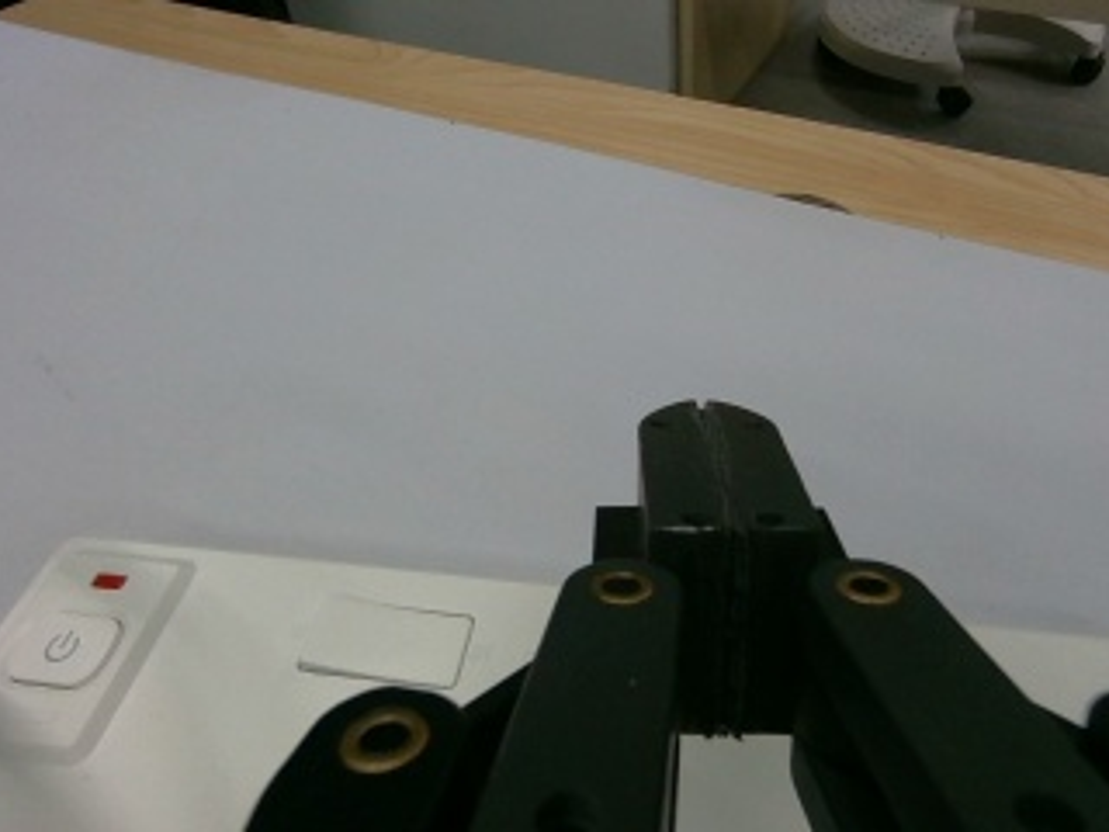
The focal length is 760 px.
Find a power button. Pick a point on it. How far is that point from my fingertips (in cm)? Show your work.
Where the fingertips would meet: pixel (696, 459), depth ≈ 11.2 cm
Power button: pixel (64, 650), depth ≈ 13.5 cm
Forward = object depth - fingertip depth = 13.5 - 11.2 = 2.3 cm
Right of the fingertips ≈ -11.2 cm
Down from the fingertips ≈ 3.6 cm
Distance = √(forward² + right² + down²) = √(2.3² + (-11.2)² + 3.6²) = 12.0 cm
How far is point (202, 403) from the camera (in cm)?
21.3
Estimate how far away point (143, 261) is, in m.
0.260
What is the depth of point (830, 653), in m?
0.066
